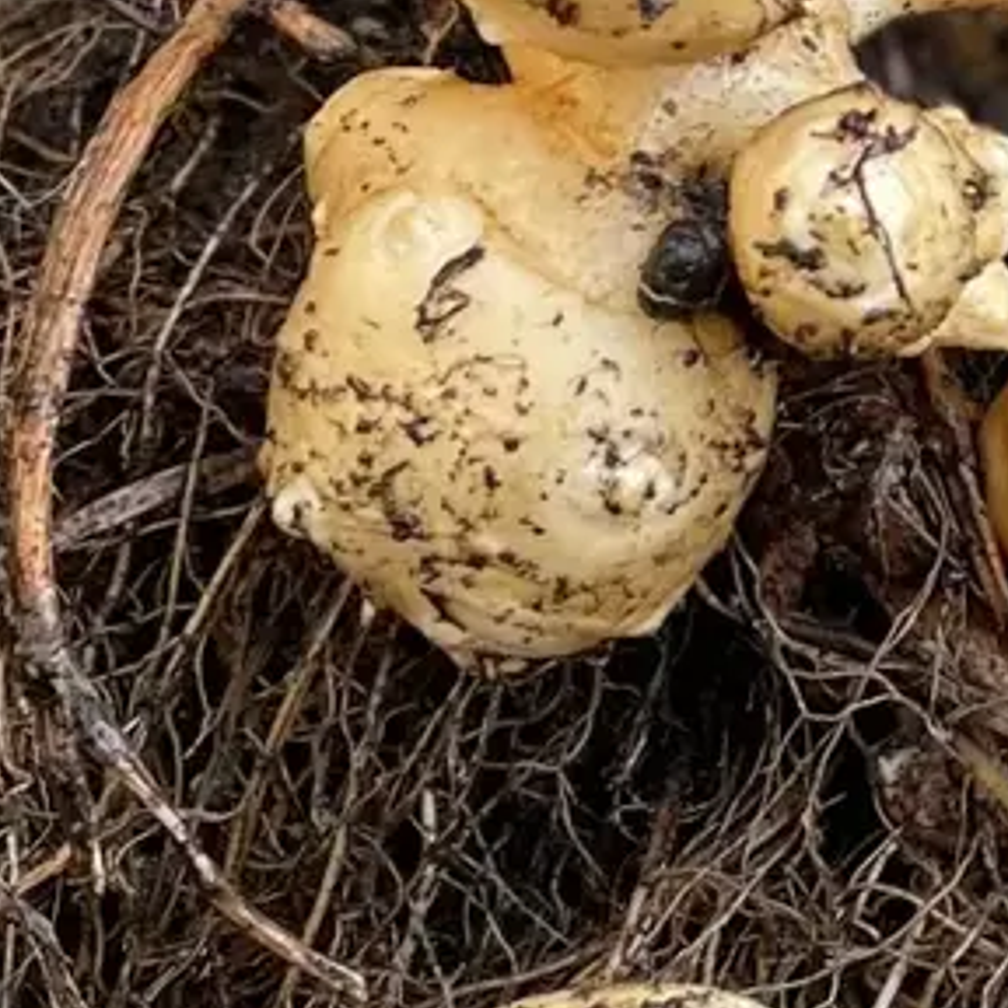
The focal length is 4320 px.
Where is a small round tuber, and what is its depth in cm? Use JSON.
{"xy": [502, 383], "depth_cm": 35.1}
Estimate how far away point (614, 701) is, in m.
0.40
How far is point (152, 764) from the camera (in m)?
0.40
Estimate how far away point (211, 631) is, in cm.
39.4
